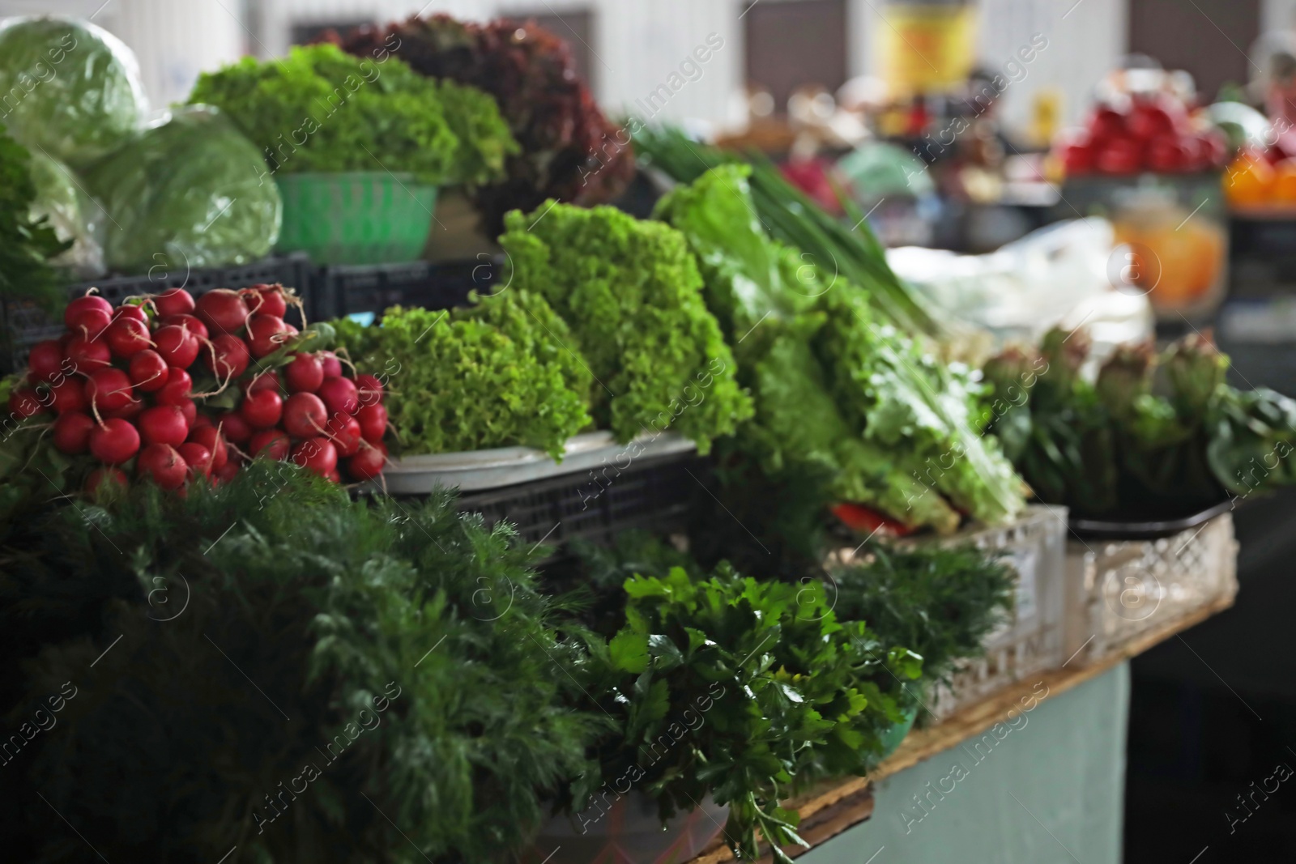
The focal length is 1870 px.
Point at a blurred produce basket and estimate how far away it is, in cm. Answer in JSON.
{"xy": [1146, 582], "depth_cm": 172.0}
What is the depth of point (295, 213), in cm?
156.2
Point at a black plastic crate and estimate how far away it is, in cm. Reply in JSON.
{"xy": [596, 503], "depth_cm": 144.7}
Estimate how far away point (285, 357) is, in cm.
129.4
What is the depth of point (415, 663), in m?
1.10
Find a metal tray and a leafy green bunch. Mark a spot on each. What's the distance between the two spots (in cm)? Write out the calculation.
Metal tray: at (525, 462), depth ≈ 136.0 cm
Leafy green bunch: at (837, 375), depth ≈ 155.6 cm
Gap in the image plane ≈ 25.8 cm
Depth gap = 155.6 − 136.0 = 19.6 cm
Total distance = √(gap in the image plane² + depth gap²) = √(25.8² + 19.6²) = 32.4 cm
